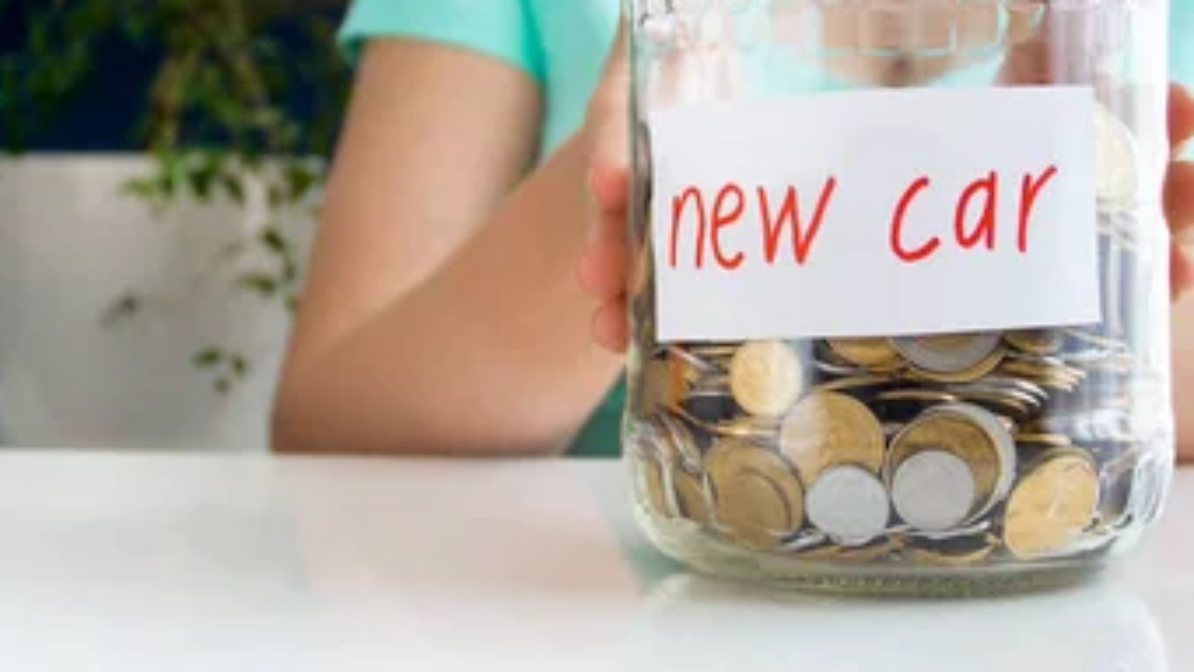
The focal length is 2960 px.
The white flower pot is how far from the camera (m)? No need to be exact. Digits only.
Answer: 1.73
The glass jar is how far from the camera (m)? No need to be exact. Digits only.
Answer: 0.77
The gold coin @ (964, 446) is how far from the camera (m)? No need to be exact. Digits only.
Answer: 0.76
